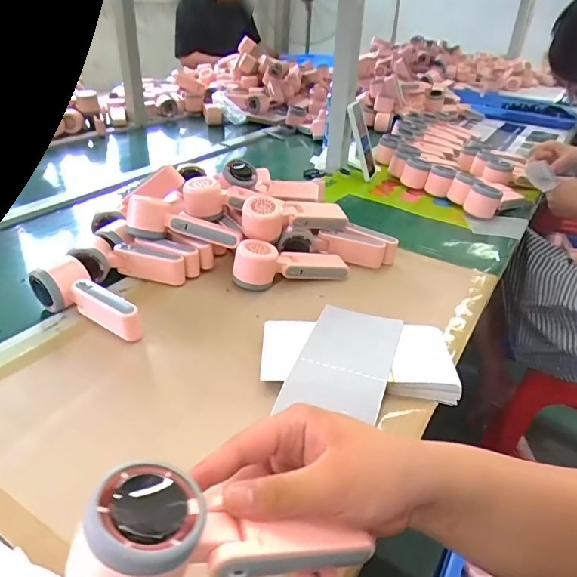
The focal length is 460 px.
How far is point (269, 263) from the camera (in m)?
0.63
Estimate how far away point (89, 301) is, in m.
0.52
